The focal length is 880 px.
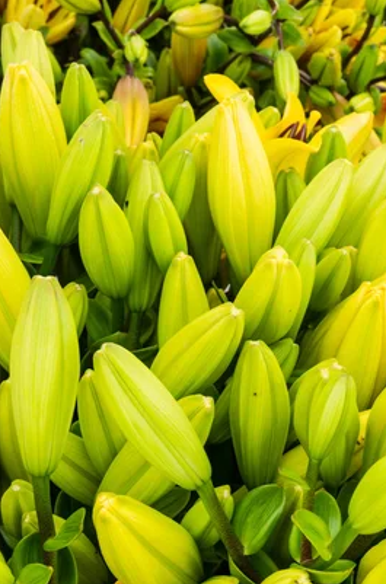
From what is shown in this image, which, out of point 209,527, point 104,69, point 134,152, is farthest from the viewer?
point 104,69

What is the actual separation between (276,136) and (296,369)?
0.09 meters

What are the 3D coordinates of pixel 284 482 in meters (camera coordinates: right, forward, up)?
(0.02, 0.22, -0.05)

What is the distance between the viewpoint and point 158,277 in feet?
0.82

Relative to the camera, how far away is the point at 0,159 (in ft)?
0.85

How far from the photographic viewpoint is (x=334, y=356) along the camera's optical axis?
9.2 inches

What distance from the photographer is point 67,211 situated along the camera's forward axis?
0.25 m

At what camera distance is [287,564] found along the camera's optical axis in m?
0.22

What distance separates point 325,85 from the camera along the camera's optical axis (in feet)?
1.63

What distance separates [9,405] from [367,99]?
0.94 ft

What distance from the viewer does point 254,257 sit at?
0.82 ft

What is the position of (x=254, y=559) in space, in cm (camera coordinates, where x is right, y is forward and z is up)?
(1, 21, -6)

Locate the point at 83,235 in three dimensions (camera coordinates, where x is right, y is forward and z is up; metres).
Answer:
(-0.03, 0.23, 0.01)

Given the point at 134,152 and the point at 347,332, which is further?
the point at 134,152

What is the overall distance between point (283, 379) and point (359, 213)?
0.07m

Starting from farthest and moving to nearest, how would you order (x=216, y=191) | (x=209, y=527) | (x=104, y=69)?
(x=104, y=69) → (x=216, y=191) → (x=209, y=527)

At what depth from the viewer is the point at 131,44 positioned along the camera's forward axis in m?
0.44

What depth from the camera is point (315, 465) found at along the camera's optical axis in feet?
0.67

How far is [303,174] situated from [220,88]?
0.27 ft

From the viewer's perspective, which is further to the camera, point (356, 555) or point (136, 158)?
point (136, 158)

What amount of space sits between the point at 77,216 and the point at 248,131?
0.05 metres

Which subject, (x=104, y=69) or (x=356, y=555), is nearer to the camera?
(x=356, y=555)

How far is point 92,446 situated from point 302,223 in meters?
0.08
